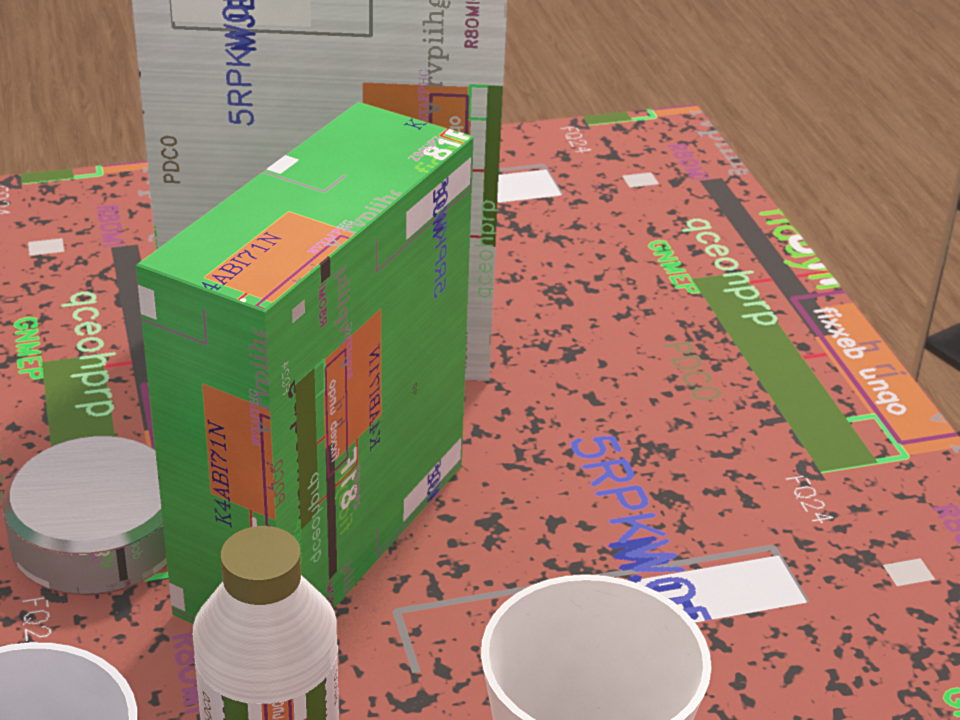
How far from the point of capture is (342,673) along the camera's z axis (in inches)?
30.17

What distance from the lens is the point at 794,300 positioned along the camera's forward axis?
3.362ft

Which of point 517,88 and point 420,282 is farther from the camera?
point 517,88

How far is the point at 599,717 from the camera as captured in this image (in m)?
0.732

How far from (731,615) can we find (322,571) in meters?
0.197

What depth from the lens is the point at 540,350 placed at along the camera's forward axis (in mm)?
974

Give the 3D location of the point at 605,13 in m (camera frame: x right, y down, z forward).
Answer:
(0.255, -0.704, 3.414)

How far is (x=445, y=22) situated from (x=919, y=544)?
1.158 ft

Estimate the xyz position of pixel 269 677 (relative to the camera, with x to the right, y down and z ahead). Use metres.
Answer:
(-0.080, 0.121, 0.640)

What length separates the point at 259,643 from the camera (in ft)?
2.095

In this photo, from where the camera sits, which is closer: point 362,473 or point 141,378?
point 362,473

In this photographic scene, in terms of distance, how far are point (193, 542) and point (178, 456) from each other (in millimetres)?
48

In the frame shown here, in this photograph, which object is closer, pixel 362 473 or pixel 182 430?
pixel 182 430

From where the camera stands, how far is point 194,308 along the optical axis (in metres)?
0.671

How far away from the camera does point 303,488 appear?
729mm

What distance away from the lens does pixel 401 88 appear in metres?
0.840

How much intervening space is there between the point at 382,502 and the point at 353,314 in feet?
0.414
